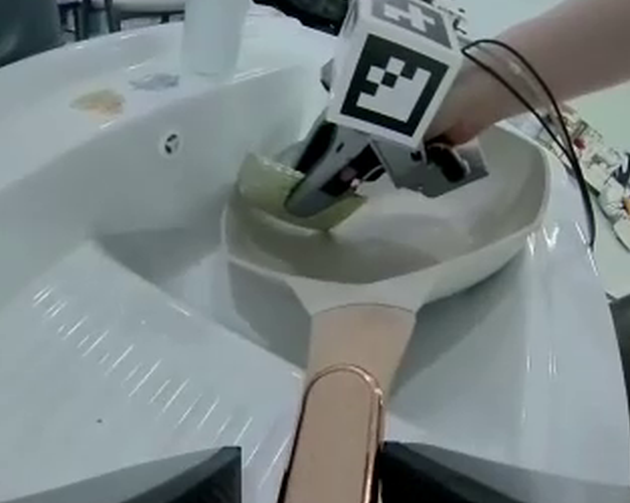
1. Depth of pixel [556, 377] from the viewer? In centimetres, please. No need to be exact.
14
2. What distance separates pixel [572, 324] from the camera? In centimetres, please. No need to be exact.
16
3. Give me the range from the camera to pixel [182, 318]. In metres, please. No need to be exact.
0.15
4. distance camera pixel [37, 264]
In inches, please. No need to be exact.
6
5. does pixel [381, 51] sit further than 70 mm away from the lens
Yep
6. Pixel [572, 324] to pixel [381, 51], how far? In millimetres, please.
204
